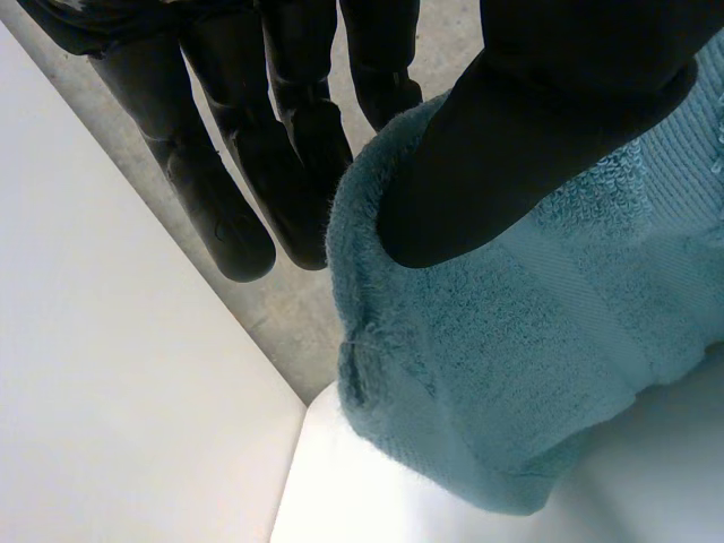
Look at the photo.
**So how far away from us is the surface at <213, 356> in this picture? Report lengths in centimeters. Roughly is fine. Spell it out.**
fifty-two centimetres

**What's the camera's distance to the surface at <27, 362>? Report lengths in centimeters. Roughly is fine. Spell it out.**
thirty-one centimetres

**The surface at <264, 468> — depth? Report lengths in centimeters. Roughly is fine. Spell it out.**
forty-six centimetres

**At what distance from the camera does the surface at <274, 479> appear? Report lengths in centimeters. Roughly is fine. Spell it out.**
forty-six centimetres

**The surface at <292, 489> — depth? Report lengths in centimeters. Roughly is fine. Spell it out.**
forty-five centimetres

